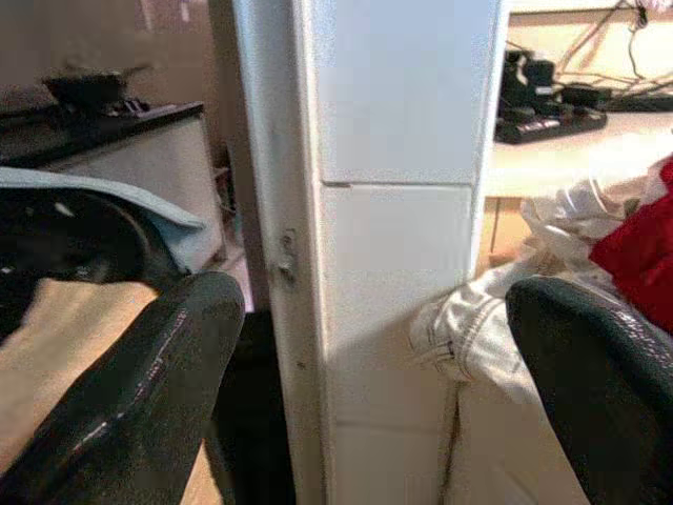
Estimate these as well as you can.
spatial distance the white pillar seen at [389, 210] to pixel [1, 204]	24.3 cm
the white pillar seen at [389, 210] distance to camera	32.4 cm
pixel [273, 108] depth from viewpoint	28.5 cm
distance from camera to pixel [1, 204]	24.2 cm
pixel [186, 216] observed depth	26.1 cm
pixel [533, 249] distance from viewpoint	34.8 cm
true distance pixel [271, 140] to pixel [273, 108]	2.1 cm
